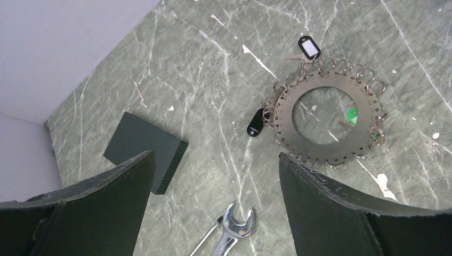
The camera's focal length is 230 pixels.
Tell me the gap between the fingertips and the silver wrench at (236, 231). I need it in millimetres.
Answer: 221 mm
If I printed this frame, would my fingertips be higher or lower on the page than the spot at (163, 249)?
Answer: Higher
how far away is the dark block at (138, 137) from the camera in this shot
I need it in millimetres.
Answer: 432 mm
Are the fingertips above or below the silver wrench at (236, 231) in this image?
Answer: Above
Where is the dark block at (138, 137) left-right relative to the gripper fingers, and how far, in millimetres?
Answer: Left 158 mm
